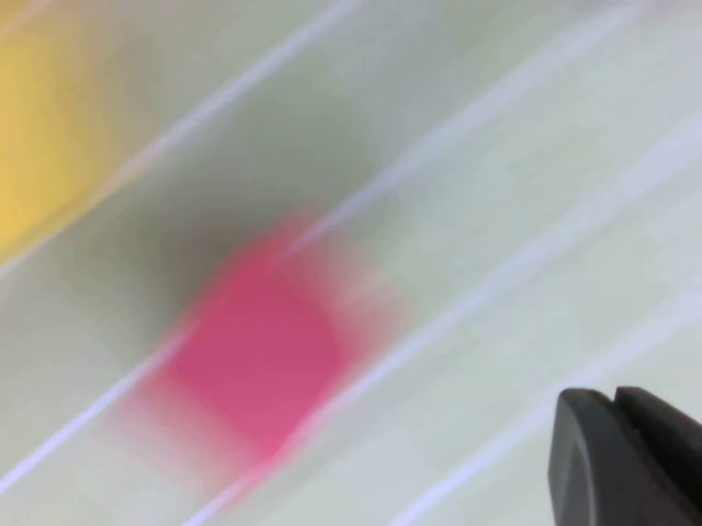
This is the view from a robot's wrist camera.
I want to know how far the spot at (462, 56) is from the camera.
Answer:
~0.192 metres
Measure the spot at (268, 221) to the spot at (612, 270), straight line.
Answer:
~0.109 metres
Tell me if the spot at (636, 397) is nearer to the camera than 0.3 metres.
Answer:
yes
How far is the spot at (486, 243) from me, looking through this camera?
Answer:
~0.203 metres
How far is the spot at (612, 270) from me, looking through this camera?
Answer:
~0.210 metres
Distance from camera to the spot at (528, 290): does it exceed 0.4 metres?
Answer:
no
